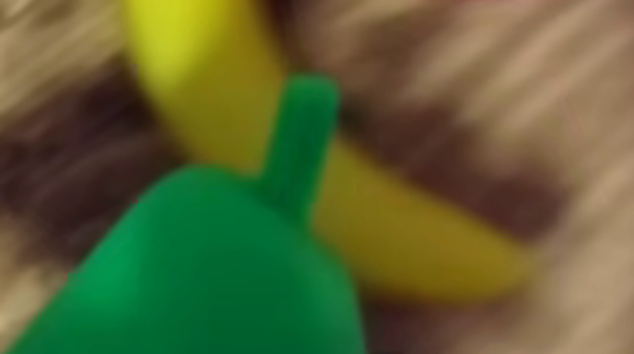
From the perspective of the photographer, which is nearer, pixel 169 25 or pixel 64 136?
pixel 169 25

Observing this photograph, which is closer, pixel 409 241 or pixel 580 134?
pixel 409 241

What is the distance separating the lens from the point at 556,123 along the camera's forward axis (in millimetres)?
221

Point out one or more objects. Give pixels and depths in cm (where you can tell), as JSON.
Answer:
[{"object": "green pear", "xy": [182, 341]}, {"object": "banana", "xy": [193, 22], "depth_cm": 19.0}]

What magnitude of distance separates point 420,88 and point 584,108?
45 mm

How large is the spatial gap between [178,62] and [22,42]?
58 mm

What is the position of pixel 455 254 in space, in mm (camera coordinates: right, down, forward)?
(33, 18, 203)

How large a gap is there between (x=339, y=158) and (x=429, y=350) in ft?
0.23

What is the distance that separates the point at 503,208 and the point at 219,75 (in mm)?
86

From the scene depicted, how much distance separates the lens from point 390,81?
0.727 feet

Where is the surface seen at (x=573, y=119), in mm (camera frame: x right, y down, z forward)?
(69, -16, 221)

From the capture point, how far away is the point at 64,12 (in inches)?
8.69

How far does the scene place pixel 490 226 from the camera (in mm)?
227

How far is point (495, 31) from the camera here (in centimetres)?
21.9

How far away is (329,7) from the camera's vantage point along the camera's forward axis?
219 mm

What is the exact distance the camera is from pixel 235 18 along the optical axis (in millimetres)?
191

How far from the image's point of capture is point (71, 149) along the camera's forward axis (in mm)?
228
